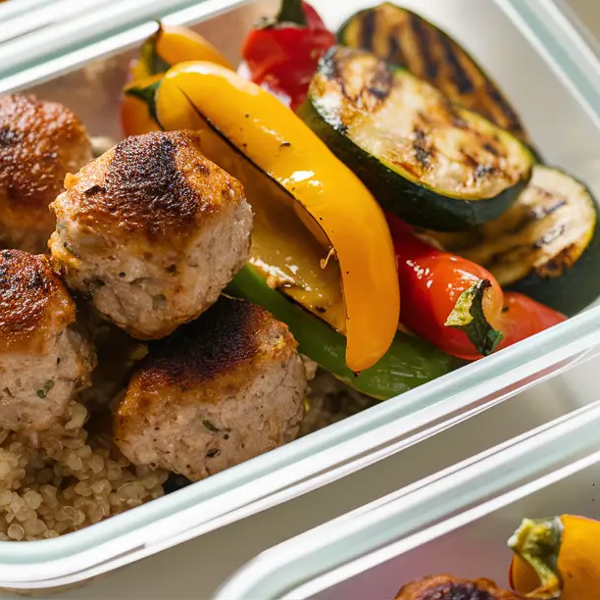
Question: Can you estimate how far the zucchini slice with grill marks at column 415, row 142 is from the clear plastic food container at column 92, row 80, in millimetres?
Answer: Approx. 78 millimetres

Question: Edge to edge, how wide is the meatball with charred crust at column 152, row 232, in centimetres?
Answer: Approx. 3.6 centimetres

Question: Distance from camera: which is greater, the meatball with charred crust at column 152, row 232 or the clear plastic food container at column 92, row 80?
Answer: The clear plastic food container

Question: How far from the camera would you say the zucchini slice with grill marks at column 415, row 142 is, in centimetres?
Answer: Approx. 37.5 centimetres

